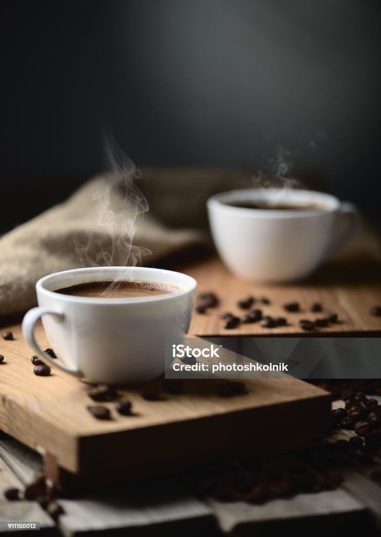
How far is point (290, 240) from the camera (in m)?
1.206
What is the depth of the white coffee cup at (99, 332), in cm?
96.8
